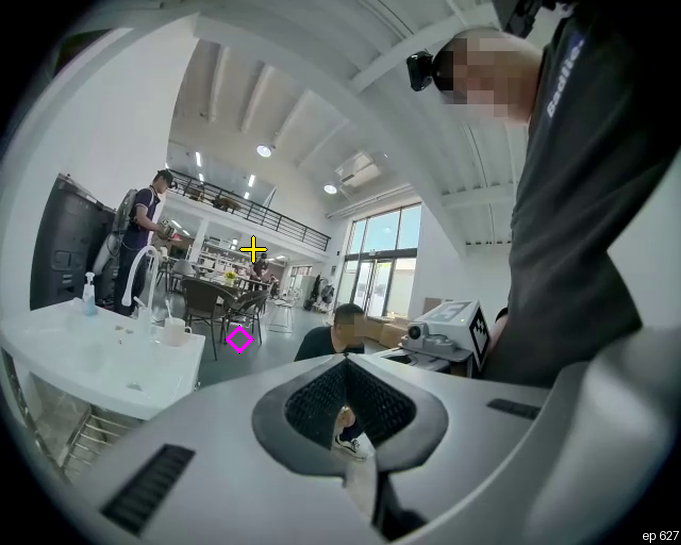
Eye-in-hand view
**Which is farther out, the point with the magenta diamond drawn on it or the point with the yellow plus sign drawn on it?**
the point with the yellow plus sign drawn on it

